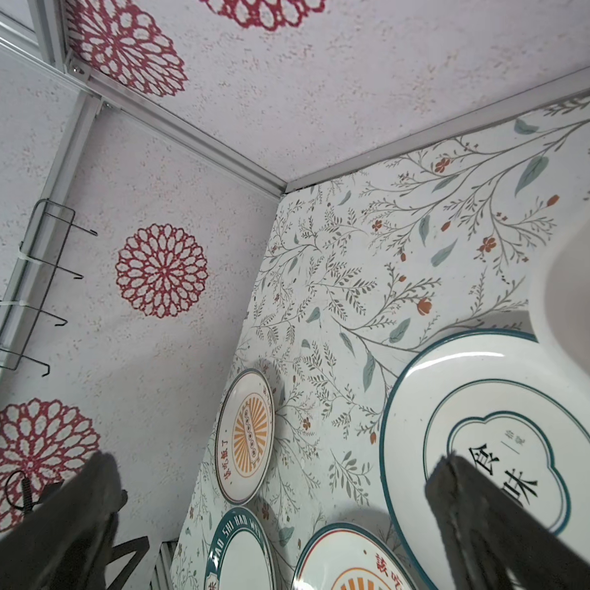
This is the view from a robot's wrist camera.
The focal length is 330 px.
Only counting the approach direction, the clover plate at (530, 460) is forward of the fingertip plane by 8.7 cm.
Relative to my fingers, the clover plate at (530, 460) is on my right.
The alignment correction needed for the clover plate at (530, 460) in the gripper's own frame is 16.4 cm right and 10.5 cm down.
